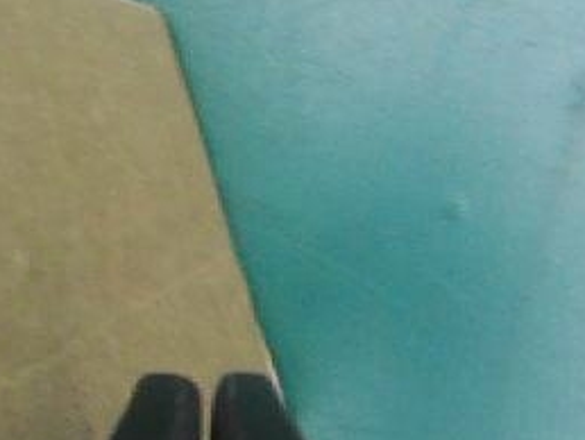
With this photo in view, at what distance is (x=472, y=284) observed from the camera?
26.2 cm

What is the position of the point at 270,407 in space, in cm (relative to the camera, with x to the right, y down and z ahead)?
(-0.2, 1.8, 10.9)

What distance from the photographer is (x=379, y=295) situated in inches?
10.43

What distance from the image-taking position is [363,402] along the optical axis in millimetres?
268

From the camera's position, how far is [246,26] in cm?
26.3

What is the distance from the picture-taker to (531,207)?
0.259m

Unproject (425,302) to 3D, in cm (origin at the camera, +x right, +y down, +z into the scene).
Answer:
(3.0, 1.9, 26.4)

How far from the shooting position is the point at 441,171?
0.261 meters

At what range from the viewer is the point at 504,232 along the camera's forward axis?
26.1 cm

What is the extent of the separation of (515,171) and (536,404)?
5.3 centimetres

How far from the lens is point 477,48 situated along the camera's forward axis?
25.8 cm

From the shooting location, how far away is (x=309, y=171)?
26.4 centimetres

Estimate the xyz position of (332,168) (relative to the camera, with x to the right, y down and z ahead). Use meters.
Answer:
(0.009, -0.012, 0.264)
